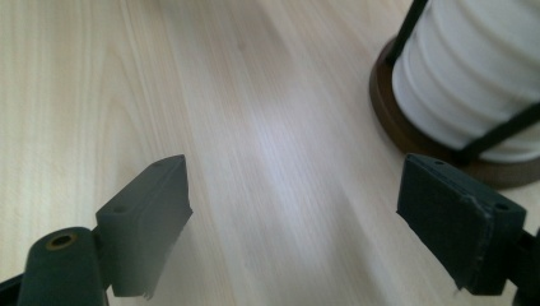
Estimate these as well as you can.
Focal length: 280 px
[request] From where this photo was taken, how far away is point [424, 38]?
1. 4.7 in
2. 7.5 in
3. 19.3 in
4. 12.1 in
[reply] 1
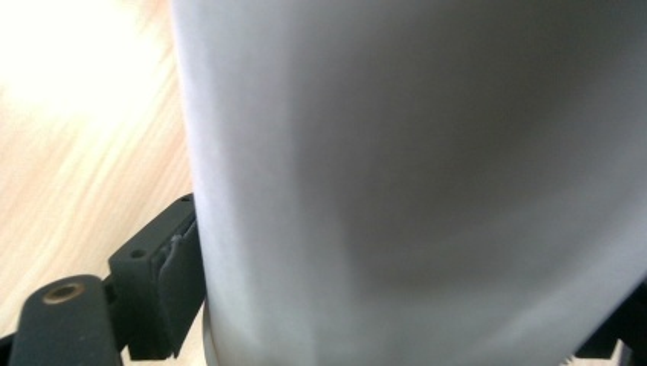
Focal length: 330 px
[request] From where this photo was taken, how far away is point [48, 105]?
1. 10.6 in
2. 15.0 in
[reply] 1
